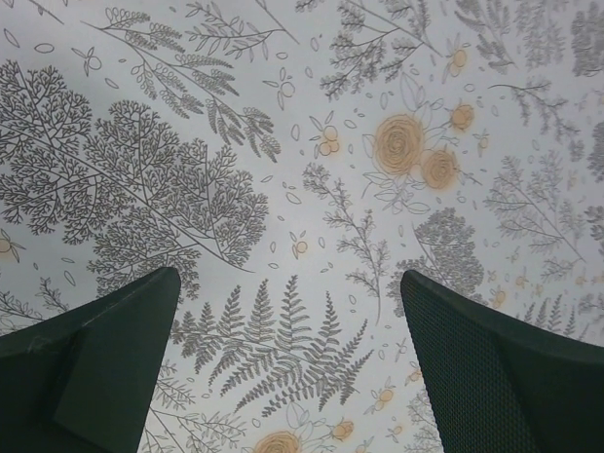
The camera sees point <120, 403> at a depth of 10.0 cm.
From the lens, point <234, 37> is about 19.6 cm away.
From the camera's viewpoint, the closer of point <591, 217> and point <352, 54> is point <352, 54>.
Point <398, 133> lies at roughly 25.1 cm from the camera.
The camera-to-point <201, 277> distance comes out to 22.0 cm.
